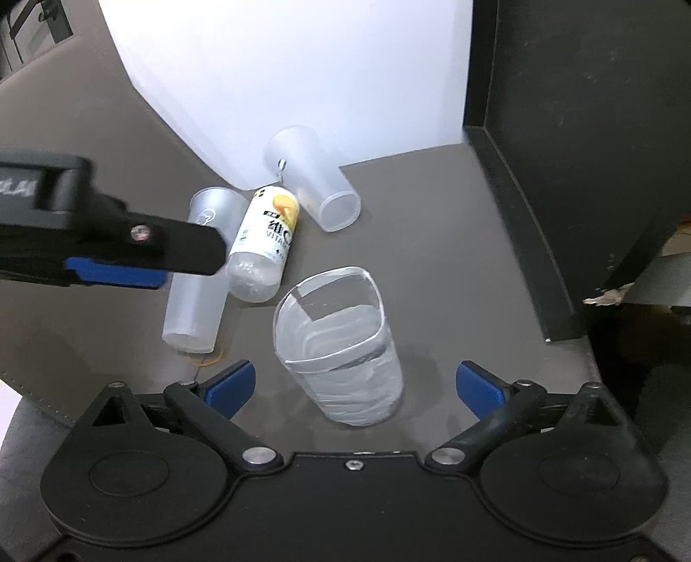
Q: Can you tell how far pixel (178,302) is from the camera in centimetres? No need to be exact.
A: 28 cm.
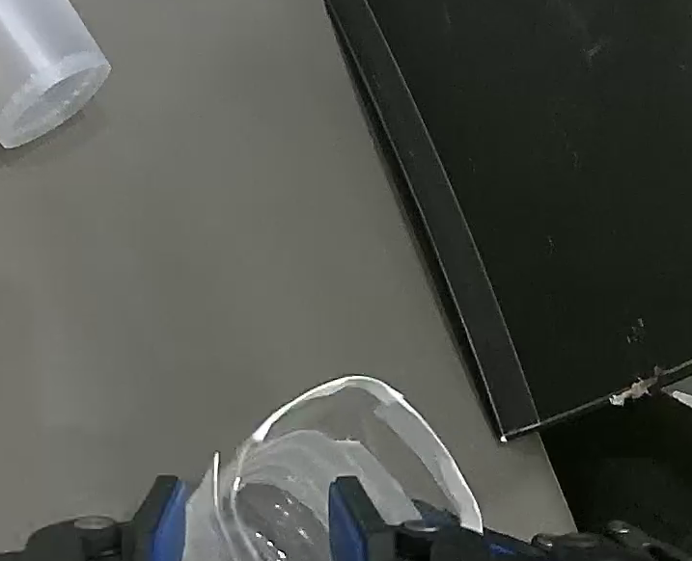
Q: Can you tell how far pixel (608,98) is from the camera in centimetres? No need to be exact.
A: 32 cm.
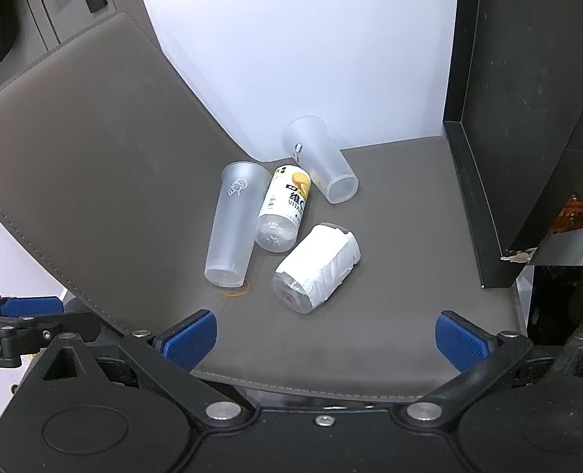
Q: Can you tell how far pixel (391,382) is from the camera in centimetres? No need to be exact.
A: 32 cm.
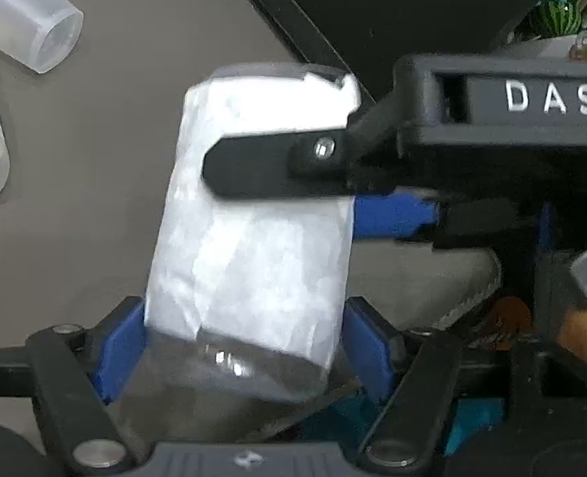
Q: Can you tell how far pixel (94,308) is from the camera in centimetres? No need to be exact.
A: 28 cm.
